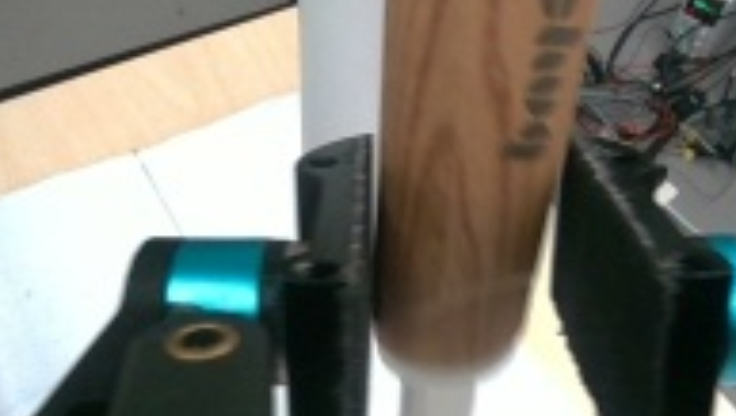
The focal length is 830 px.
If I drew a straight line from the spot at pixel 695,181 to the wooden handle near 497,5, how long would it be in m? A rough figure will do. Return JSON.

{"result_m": 1.40}

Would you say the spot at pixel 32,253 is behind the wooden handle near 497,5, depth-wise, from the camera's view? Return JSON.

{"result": true}

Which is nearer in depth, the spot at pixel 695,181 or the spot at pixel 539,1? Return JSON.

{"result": "spot at pixel 539,1"}

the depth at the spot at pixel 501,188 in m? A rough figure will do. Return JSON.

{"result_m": 0.09}

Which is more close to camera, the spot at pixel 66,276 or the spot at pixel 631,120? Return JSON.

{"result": "spot at pixel 66,276"}

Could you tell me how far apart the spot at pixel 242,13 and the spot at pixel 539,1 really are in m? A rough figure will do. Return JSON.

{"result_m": 1.60}

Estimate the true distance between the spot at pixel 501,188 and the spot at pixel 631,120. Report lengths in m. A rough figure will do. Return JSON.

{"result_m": 1.42}

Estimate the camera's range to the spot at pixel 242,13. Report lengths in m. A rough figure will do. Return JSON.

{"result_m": 1.61}

